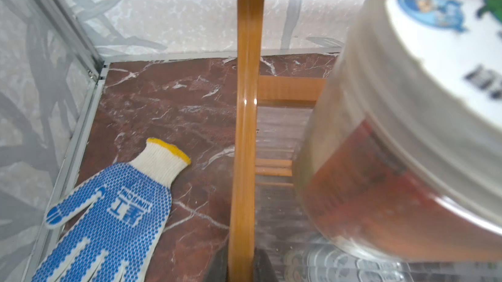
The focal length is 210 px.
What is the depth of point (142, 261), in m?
0.232
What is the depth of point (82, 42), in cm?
36.3
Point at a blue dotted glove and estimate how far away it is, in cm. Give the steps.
Location: (100, 225)
Endpoints: (45, 216), (152, 255)
Size in pixels = √((152 - 45)² + (255 - 216)²) = 114 px
Physical size ≈ 14.1 cm
Distance = focal length × physical size / size in pixels = 210 × 14.1 / 114 = 26.0 cm
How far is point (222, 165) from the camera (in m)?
0.292
